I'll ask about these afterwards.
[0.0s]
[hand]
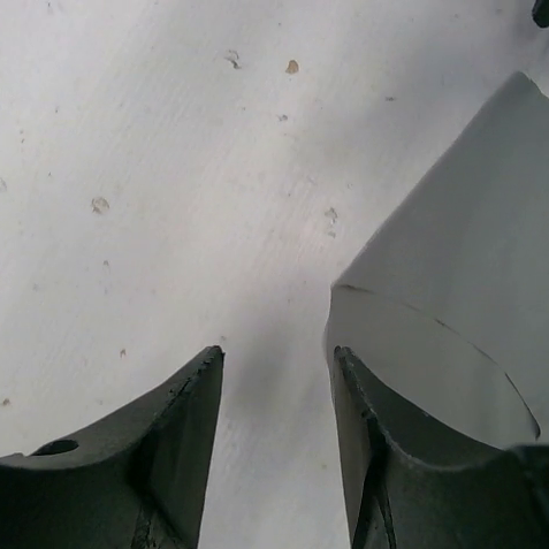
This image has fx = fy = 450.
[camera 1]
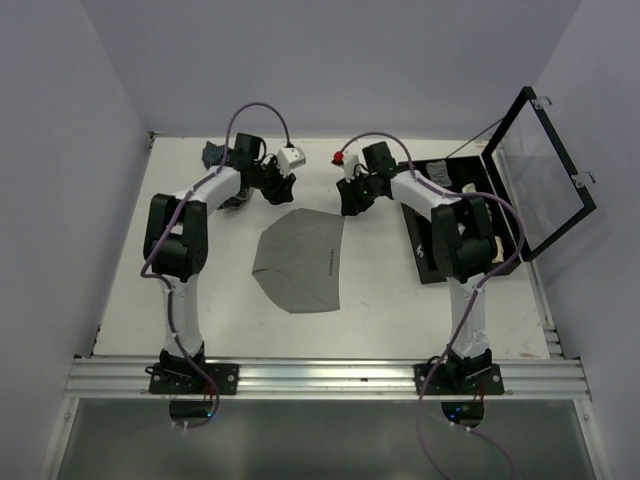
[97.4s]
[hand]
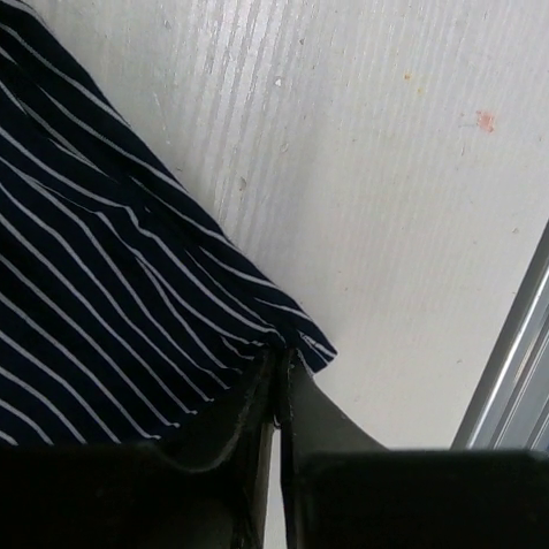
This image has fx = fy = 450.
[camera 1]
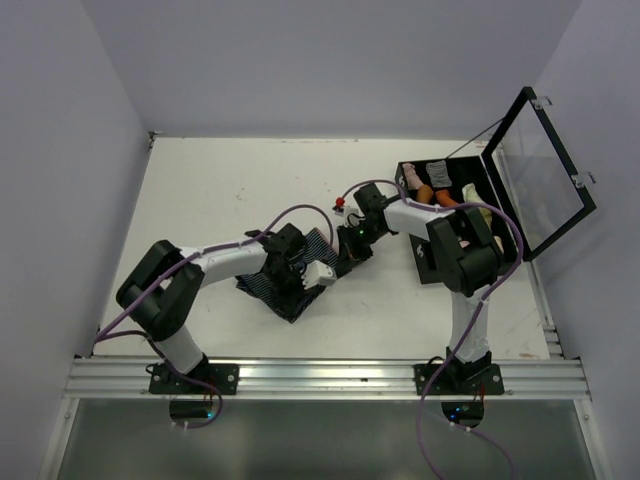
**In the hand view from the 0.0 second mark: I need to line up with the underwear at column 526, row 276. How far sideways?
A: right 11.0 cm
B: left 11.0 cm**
A

